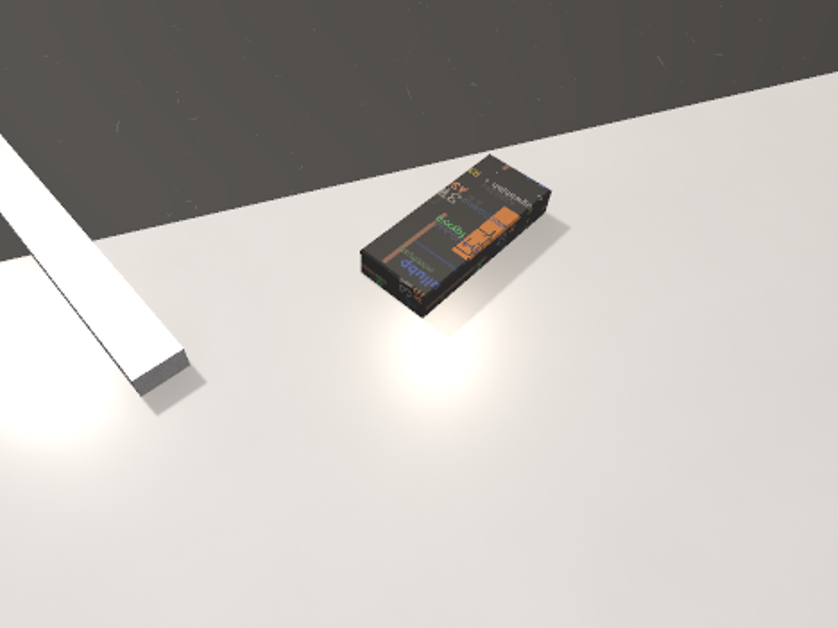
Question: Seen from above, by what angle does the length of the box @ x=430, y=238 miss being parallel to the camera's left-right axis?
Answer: 48 degrees

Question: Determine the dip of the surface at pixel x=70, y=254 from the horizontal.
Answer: 0 degrees

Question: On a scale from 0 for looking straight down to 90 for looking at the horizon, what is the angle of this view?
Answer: 37 degrees

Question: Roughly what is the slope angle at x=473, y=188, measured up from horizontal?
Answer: 0 degrees

